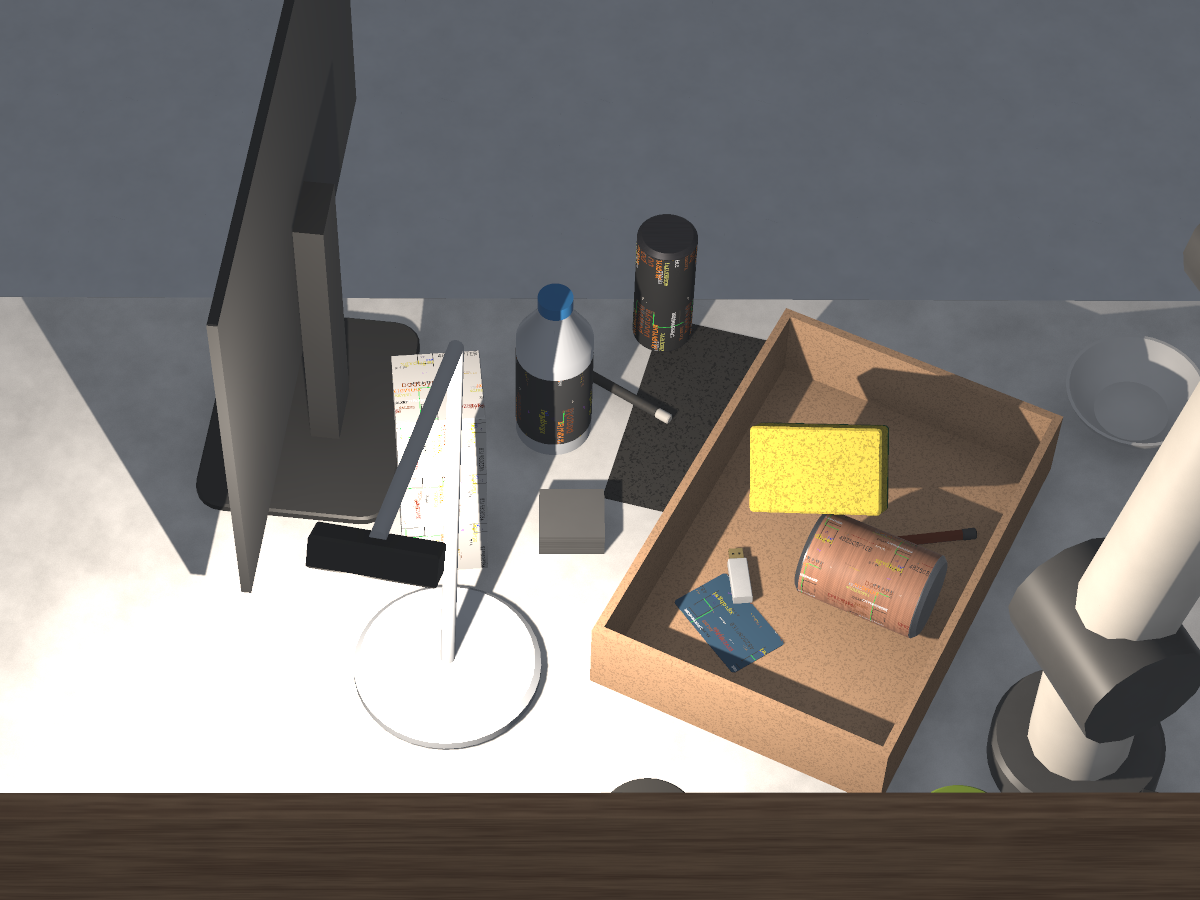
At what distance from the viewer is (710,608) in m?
2.50

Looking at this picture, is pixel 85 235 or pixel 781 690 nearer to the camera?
pixel 781 690

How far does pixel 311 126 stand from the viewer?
2435mm

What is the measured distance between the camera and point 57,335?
2.67 meters

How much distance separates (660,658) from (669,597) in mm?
130

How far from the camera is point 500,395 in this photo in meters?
2.64

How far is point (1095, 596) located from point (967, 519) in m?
0.35

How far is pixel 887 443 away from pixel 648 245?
0.913 ft

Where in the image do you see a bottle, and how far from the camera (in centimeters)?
(554, 374), 251.1 centimeters

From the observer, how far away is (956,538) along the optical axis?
2545mm

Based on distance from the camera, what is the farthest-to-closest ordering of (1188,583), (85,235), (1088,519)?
(85,235)
(1088,519)
(1188,583)

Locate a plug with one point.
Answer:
(739, 576)

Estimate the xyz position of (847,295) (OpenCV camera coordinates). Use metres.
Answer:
(0.309, -0.193, 3.716)

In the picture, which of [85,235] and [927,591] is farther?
[85,235]

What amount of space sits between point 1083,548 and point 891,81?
175.9 cm

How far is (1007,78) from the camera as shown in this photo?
12.950 feet

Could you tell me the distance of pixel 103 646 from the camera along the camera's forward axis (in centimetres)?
247.2

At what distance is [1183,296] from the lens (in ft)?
12.23

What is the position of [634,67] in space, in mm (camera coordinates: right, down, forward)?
(46, -506, 3944)
